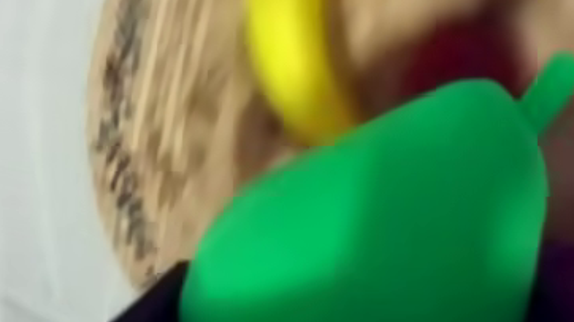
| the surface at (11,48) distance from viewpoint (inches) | 14.8 |
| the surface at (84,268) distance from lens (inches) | 14.9 |
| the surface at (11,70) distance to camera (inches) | 14.9 |
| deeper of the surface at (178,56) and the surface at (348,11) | surface at (178,56) |
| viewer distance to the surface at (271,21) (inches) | 9.8 |
